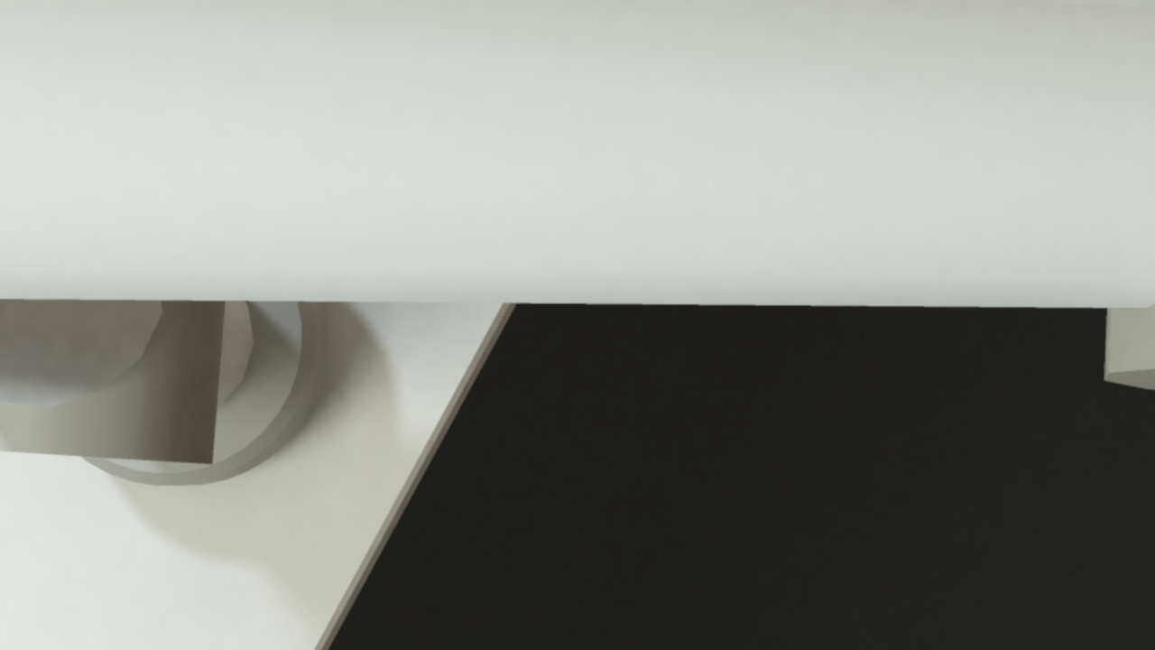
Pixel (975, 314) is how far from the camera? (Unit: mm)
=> roughly 1429 mm
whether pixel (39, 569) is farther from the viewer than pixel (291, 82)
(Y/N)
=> Y
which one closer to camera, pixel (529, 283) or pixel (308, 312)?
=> pixel (529, 283)
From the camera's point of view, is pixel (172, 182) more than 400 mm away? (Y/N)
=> N
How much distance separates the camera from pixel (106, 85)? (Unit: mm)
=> roughly 195 mm
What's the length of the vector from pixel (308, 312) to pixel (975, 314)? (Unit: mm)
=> roughly 927 mm
